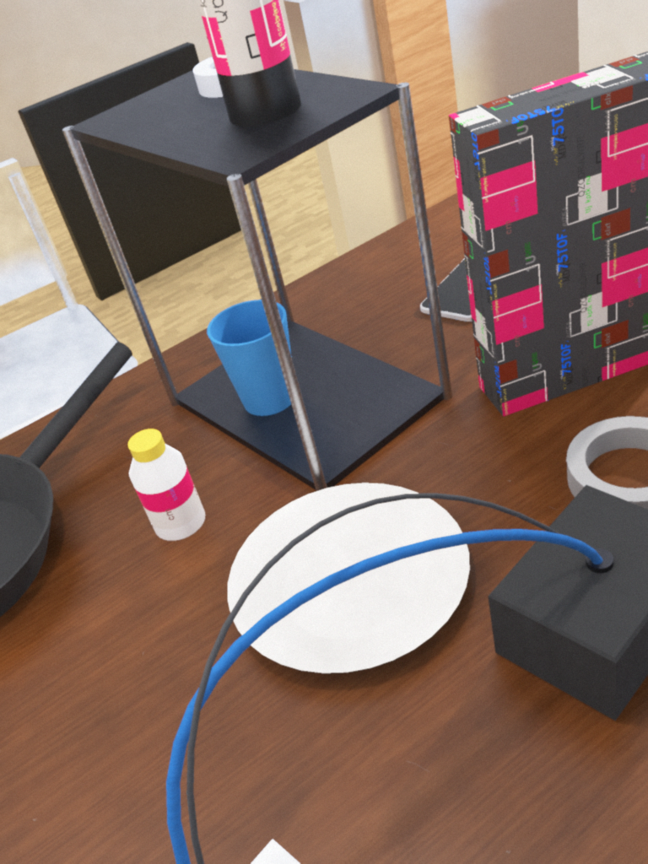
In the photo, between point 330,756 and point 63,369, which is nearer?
point 330,756

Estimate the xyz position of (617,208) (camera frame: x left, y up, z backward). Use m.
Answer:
(-0.250, 0.190, -0.750)

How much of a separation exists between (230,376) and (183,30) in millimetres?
3511

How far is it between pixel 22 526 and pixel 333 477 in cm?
31.2

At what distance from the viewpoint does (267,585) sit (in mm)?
734

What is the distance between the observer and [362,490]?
78.2 cm

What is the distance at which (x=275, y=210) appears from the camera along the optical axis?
3530 millimetres

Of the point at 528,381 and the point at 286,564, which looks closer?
the point at 286,564

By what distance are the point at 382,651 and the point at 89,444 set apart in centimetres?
45.1

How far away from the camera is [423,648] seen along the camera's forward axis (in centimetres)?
66.5

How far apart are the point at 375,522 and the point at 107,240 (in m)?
0.375

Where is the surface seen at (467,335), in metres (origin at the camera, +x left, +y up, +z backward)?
(-0.158, 0.106, -0.966)

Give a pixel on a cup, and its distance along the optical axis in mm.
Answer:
[251,358], 855 mm

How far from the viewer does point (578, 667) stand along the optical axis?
581mm

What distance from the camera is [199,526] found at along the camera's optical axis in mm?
816

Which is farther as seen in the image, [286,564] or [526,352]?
[526,352]

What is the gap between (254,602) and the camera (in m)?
0.715

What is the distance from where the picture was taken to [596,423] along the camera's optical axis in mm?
781

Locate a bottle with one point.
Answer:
[164, 487]
